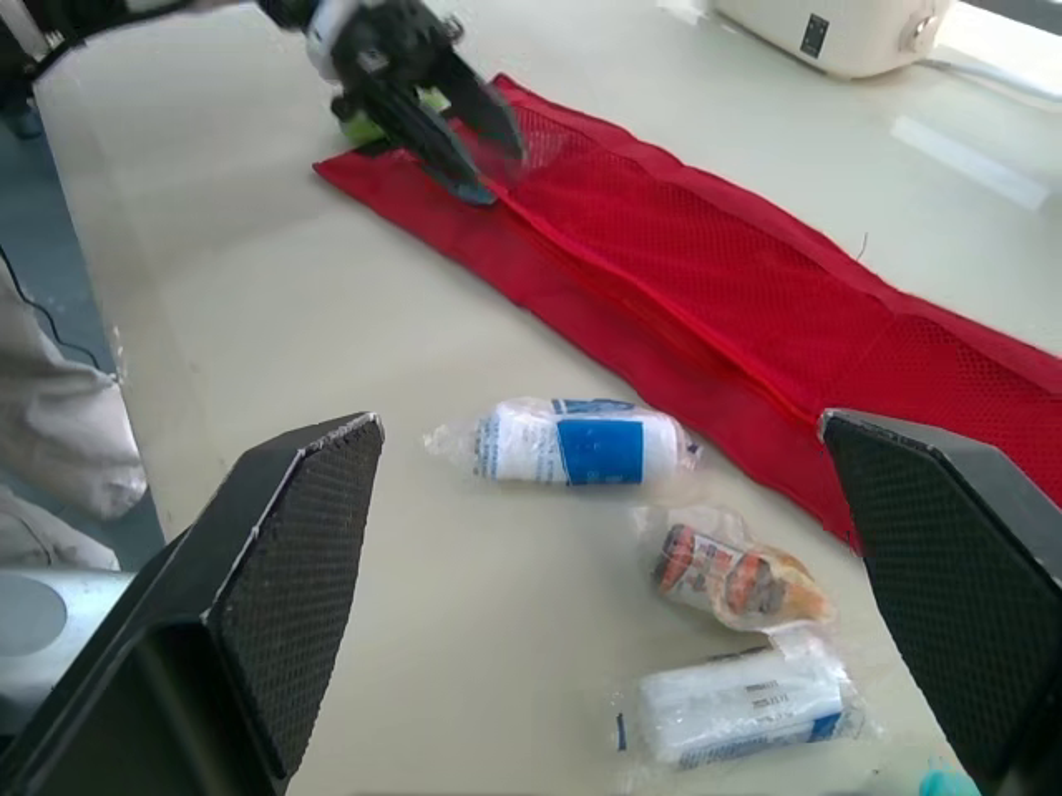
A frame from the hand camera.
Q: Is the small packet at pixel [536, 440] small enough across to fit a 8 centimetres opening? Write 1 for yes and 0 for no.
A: 1
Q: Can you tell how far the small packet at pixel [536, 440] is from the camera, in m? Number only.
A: 0.289
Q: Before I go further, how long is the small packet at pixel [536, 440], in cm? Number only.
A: 13.0
